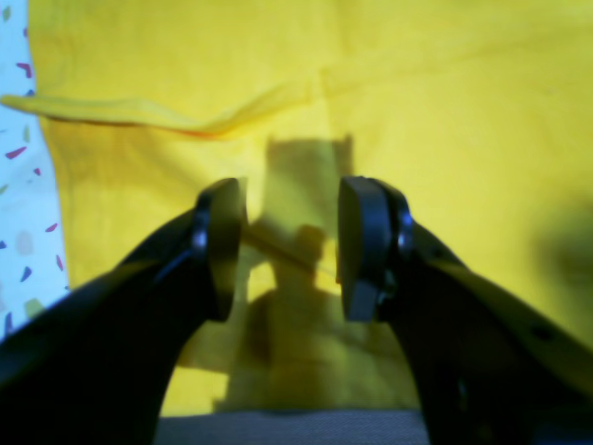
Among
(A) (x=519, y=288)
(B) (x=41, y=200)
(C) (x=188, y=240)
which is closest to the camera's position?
(C) (x=188, y=240)

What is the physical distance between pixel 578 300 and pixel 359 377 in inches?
3.25

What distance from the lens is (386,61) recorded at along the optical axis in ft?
0.428

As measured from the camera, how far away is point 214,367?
5.74 inches

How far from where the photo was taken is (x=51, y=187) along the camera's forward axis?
0.556 feet

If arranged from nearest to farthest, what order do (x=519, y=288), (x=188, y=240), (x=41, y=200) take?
(x=188, y=240)
(x=519, y=288)
(x=41, y=200)

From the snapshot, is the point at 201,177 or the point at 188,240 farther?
the point at 201,177

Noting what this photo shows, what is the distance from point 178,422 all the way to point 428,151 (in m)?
0.156

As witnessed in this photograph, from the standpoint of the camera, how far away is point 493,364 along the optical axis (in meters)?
0.060

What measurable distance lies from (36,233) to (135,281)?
141mm

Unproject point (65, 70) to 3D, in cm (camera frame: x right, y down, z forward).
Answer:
(-11.6, -7.6, 16.8)

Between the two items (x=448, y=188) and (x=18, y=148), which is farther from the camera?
(x=18, y=148)

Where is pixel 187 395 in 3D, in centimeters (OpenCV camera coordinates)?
(-4.8, 7.7, 14.8)

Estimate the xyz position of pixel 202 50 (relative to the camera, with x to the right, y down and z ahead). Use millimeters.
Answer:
(-42, -77, 150)

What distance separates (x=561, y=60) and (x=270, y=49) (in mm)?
108

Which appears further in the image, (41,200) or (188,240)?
(41,200)

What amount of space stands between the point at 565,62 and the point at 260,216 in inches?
4.91

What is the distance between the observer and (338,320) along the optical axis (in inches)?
5.27

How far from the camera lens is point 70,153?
6.57 inches

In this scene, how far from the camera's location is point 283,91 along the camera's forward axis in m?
0.140

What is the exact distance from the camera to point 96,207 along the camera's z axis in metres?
0.163

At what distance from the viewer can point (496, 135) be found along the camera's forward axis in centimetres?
12.1

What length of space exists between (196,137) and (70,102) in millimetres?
72
